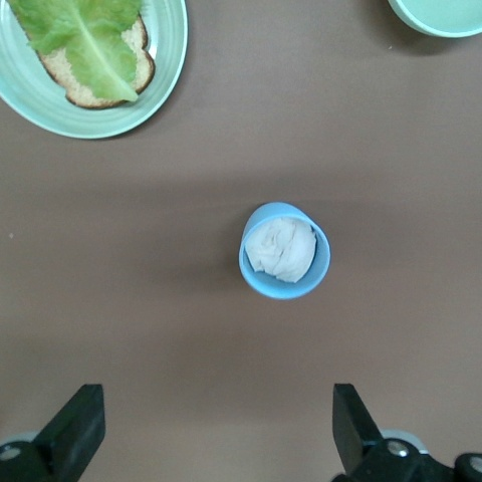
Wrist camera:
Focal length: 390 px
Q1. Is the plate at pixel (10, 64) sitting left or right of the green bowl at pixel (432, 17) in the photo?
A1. left

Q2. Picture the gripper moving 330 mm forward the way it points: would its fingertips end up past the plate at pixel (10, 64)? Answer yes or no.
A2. yes

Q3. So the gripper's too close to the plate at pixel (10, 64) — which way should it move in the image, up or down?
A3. down

